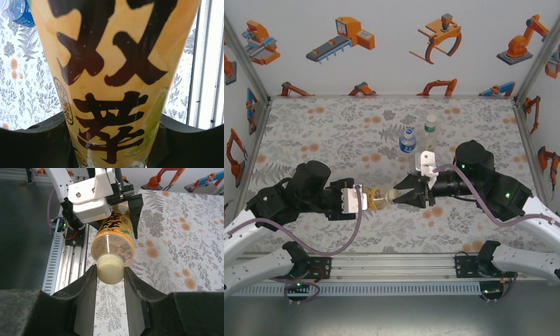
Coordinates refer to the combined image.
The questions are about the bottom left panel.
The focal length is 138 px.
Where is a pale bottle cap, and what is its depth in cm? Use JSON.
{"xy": [110, 269], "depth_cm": 13.7}
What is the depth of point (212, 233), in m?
0.616
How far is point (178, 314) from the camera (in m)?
0.035
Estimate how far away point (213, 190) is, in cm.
79.5
